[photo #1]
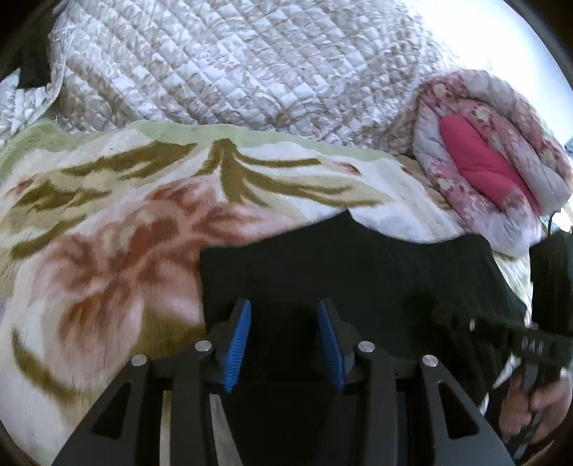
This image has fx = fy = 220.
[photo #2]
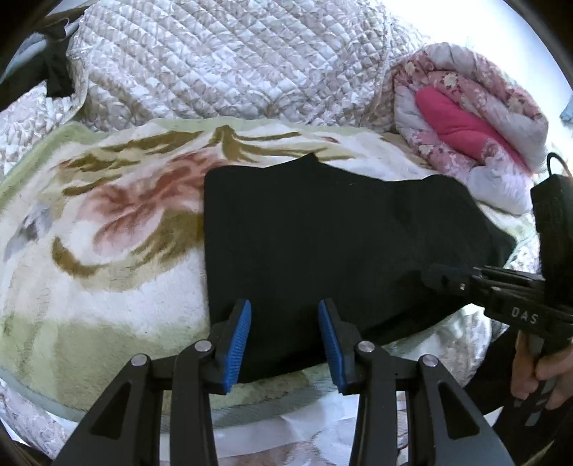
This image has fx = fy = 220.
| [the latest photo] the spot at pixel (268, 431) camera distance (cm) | 8.9 |
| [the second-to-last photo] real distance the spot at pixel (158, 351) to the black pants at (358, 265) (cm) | 15.5 |
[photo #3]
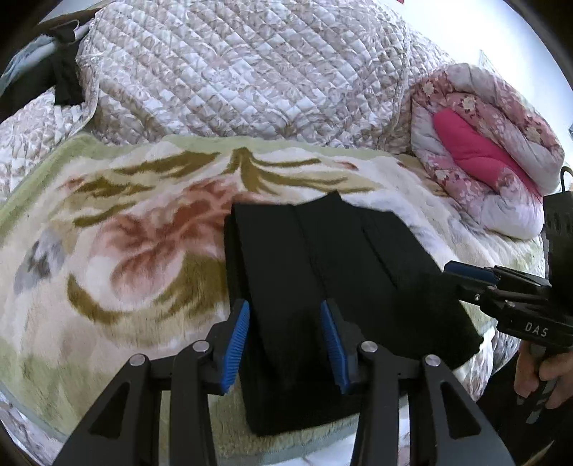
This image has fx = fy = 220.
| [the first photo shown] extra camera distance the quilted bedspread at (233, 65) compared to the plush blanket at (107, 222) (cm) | 12.4 |
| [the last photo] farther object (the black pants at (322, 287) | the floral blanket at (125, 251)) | floral blanket |
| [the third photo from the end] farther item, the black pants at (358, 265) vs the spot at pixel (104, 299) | black pants at (358, 265) |
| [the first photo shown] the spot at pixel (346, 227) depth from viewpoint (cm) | 19.4 |
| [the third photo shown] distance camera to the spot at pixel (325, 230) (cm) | 19.3 |
